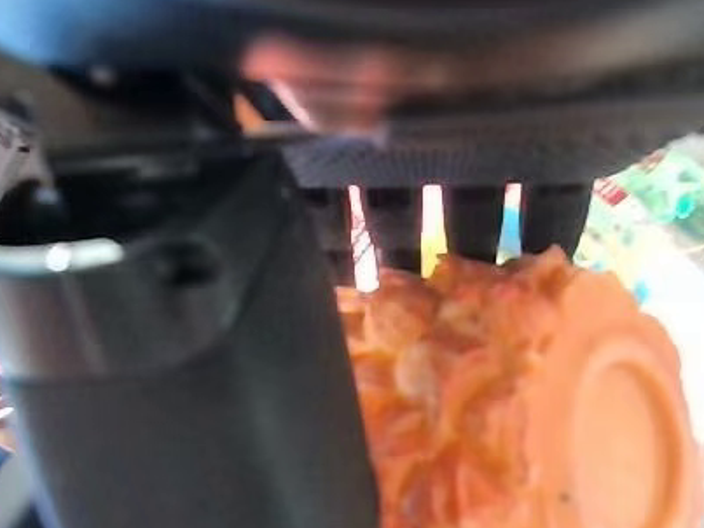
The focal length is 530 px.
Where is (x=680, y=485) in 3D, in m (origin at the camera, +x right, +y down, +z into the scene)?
(0.059, 0.039, 0.084)

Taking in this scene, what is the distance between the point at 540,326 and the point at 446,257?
0.086ft

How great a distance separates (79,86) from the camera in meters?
0.05

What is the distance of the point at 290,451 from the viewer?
0.06 m

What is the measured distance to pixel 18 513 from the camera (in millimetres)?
122

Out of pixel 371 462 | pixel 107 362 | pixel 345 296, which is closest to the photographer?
pixel 107 362

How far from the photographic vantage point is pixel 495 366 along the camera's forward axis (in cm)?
8.1

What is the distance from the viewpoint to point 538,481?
0.236ft

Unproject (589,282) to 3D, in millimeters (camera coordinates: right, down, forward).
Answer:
(41, 3, 87)

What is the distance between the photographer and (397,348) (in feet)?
0.29

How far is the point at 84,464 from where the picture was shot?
0.167ft

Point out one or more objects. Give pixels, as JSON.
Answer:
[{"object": "pineapple", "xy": [537, 476]}]

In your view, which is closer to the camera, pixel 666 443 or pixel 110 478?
pixel 110 478

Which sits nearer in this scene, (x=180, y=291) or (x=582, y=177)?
(x=180, y=291)

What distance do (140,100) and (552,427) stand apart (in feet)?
0.22

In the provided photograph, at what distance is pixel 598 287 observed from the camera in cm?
8.7

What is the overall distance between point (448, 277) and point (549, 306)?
0.02m
